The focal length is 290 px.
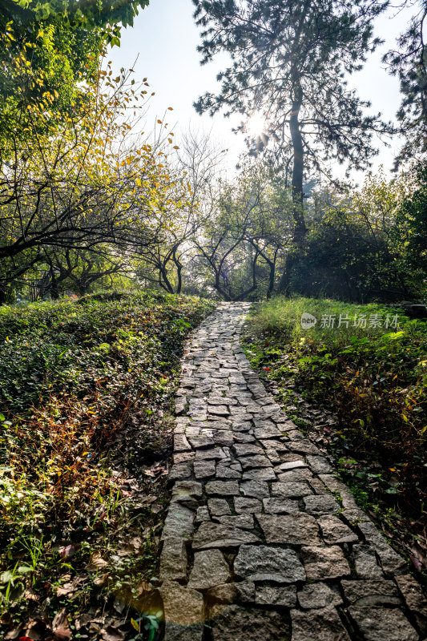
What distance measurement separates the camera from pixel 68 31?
744cm

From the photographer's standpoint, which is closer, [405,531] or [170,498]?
[405,531]

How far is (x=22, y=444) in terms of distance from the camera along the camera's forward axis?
281cm

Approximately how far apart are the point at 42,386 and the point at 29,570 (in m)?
2.18

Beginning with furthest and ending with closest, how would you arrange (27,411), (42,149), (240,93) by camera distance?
1. (240,93)
2. (42,149)
3. (27,411)

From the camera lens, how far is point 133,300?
406 inches

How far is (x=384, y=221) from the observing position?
41.4ft

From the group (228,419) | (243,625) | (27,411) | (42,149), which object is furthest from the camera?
(42,149)

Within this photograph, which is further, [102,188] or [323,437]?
[102,188]

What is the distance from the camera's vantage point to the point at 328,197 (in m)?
17.8

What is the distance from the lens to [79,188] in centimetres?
543

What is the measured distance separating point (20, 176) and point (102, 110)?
6.70 ft

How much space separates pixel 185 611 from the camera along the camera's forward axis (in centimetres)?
177

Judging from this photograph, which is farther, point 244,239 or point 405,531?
point 244,239

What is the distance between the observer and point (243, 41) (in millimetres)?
13758

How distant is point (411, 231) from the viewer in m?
9.58

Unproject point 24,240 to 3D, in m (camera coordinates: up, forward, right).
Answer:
(1.45, 5.32, -3.45)

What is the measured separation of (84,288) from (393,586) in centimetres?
1776

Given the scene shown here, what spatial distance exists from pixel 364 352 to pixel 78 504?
423 cm

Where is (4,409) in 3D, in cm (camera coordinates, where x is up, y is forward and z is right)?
(-98, 322, -231)

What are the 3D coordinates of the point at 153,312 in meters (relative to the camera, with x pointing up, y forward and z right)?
(0.22, 8.53, -1.76)

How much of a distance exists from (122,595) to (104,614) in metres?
0.13

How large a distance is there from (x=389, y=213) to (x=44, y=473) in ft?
48.9
